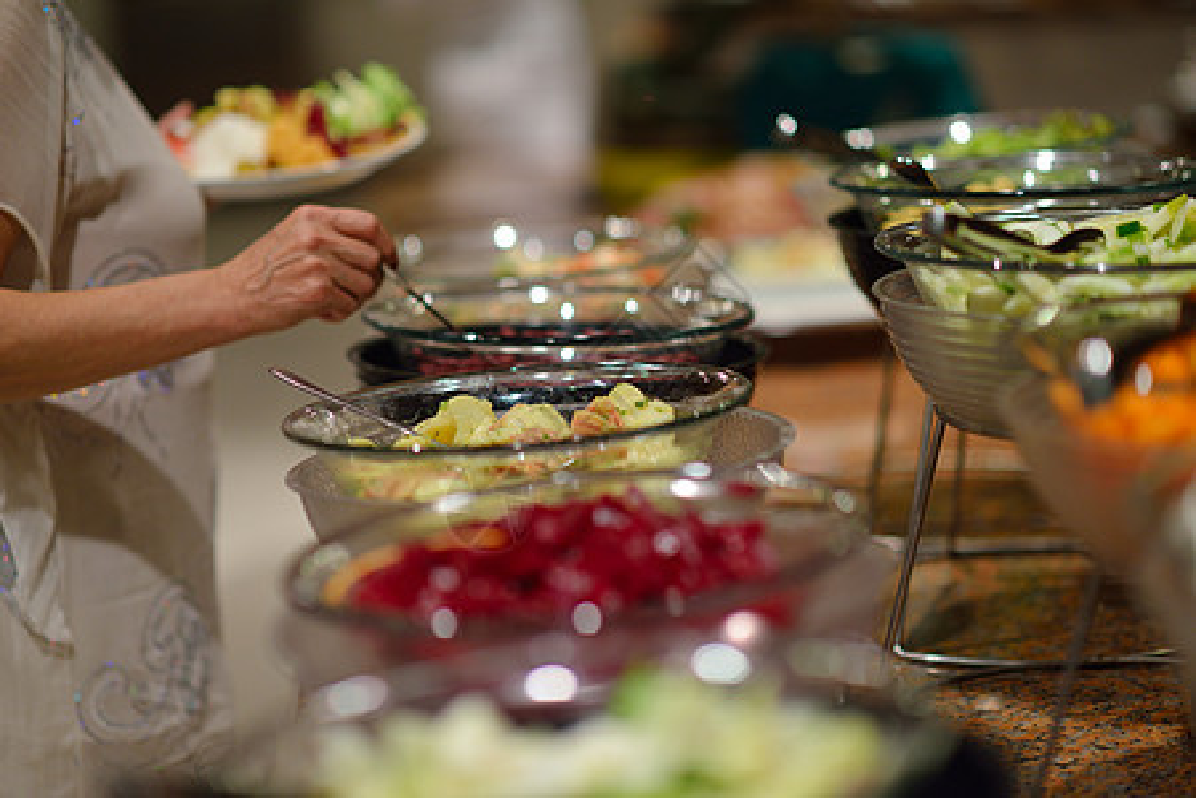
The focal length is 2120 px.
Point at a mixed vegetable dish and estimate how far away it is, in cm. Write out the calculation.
Location: (291, 123)
Opposite edges: (168, 142), (418, 105)
Apparent size = sqrt((418 - 168)^2 + (142 - 105)^2) = 253 px
Physical size ≈ 24.0 cm
Depth = focal length * physical size / apparent size = 2120 * 24.0 / 253 = 201.1 cm
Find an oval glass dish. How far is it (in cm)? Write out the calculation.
Location: (586, 565)
Opposite edges: (288, 597), (889, 549)
Apparent size = sqrt((889 - 288)^2 + (597 - 549)^2) = 603 px
Physical size ≈ 31.5 cm
Depth = focal length * physical size / apparent size = 2120 * 31.5 / 603 = 110.7 cm
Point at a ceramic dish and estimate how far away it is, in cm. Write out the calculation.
Location: (312, 174)
Opposite edges: (208, 198), (426, 136)
Apparent size = sqrt((426 - 208)^2 + (198 - 136)^2) = 227 px
Physical size ≈ 20.2 cm
Depth = focal length * physical size / apparent size = 2120 * 20.2 / 227 = 188.7 cm
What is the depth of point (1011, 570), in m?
1.72
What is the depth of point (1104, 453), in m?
1.10
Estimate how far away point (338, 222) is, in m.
1.45
